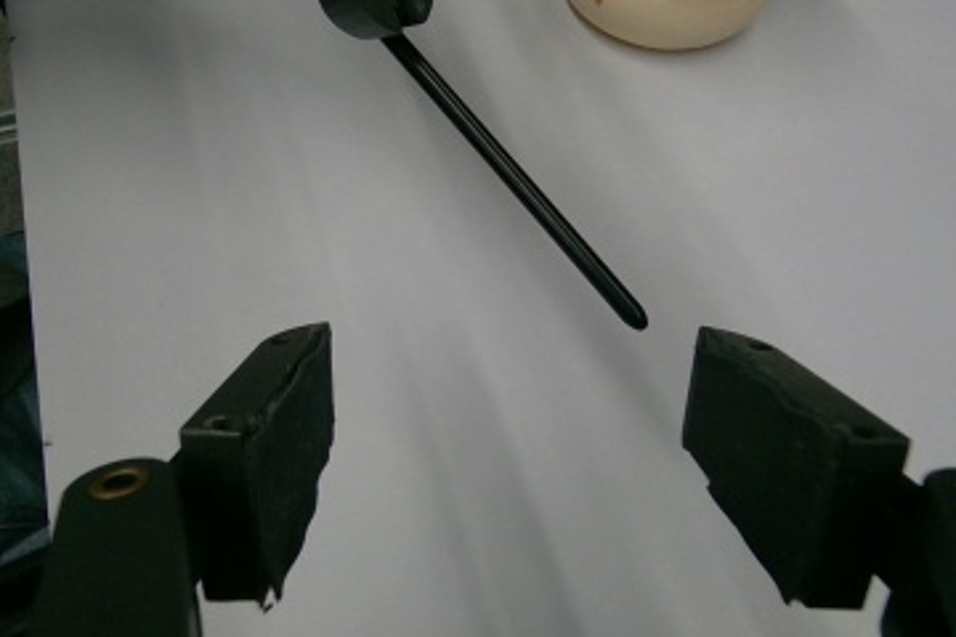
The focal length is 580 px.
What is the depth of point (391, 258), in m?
0.219
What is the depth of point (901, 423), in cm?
19.4
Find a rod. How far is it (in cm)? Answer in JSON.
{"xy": [617, 295], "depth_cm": 13.4}
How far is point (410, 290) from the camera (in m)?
0.213
